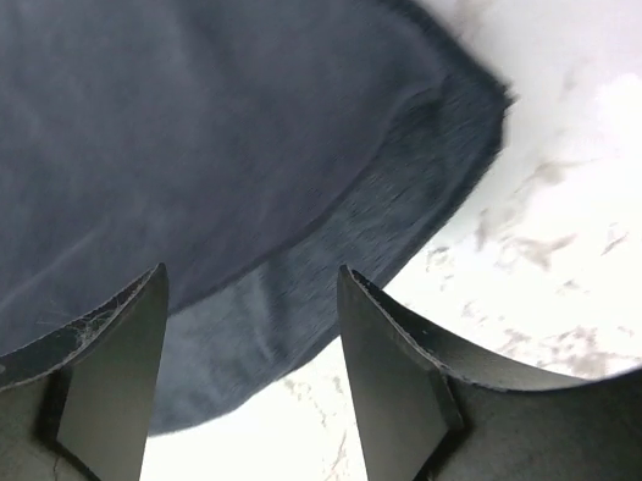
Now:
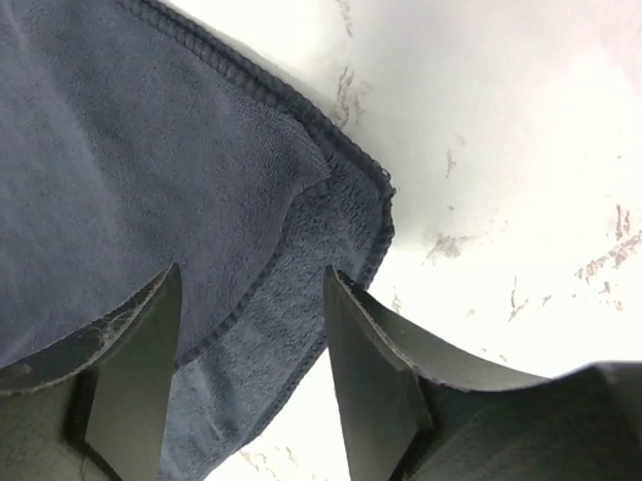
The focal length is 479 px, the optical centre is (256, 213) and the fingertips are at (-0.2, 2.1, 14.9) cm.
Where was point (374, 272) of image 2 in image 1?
[469, 190]
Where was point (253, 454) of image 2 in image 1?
[298, 383]
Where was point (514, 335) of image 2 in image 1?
[606, 270]
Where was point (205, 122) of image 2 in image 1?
[313, 25]
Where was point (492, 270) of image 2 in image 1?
[594, 200]
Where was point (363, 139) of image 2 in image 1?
[478, 52]
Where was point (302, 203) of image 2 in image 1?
[406, 113]
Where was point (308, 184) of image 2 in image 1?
[416, 91]
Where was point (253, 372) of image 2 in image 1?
[315, 295]
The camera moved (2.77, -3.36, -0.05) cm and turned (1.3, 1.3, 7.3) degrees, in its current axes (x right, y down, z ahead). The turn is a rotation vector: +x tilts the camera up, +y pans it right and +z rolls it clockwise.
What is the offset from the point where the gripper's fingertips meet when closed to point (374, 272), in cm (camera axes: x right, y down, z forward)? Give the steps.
Match in image 1: (469, 190)
Lens distortion: small
Without the rotation = (469, 190) rotated by (-1.3, -1.3, -7.3) degrees = (452, 175)
Shift in y = 175 - 272 = -97 px
Pixels from centre = 175 - 213 = -38 px
Depth = (focal length * move down - pixels from centre * move ahead) / shift = (479 * (-3.36) - (-38) * (-0.05)) / (-97) = (-1609.44 - 1.9) / (-97) = -1611.34 / (-97) = 16.6 cm
Right of the camera = (x - centre x) * depth / focal length = (374 - 256) * 16.6 / 479 = 4.1 cm
Down from the camera = (y - centre y) * depth / focal length = (272 - 213) * 16.6 / 479 = 2.0 cm
Offset = (right, down, depth) - fingertips = (4.1, 2.0, 16.6) - (-0.2, 2.1, 14.9) = (4.3, -0.1, 1.7) cm
Is that point where the fingertips would close? maybe
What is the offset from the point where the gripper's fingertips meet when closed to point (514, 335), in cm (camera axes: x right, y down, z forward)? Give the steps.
Match in image 1: (606, 270)
Lens distortion: small
Without the rotation = (606, 270) rotated by (-1.3, -1.3, -7.3) degrees = (595, 236)
Shift in y = 236 - 335 = -99 px
Pixels from centre = 236 - 213 = 23 px
Depth = (focal length * move down - pixels from centre * move ahead) / shift = (479 * (-3.36) - 23 * (-0.05)) / (-99) = (-1609.44 - (-1.15)) / (-99) = -1608.29 / (-99) = 16.2 cm
Right of the camera = (x - centre x) * depth / focal length = (514 - 256) * 16.2 / 479 = 8.7 cm
Down from the camera = (y - centre y) * depth / focal length = (335 - 213) * 16.2 / 479 = 4.1 cm
Offset = (right, down, depth) - fingertips = (8.7, 4.1, 16.2) - (-0.2, 2.1, 14.9) = (8.9, 2.0, 1.3) cm
Is that point where the fingertips would close? no
